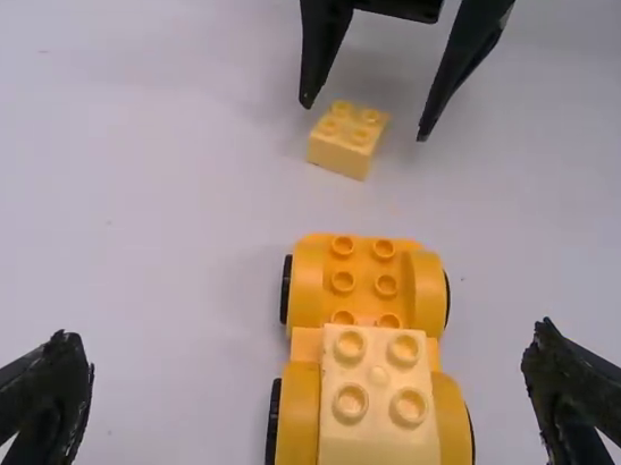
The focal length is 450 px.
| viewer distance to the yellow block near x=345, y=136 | 22.4 centimetres. |
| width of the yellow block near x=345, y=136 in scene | 3.2 centimetres. |
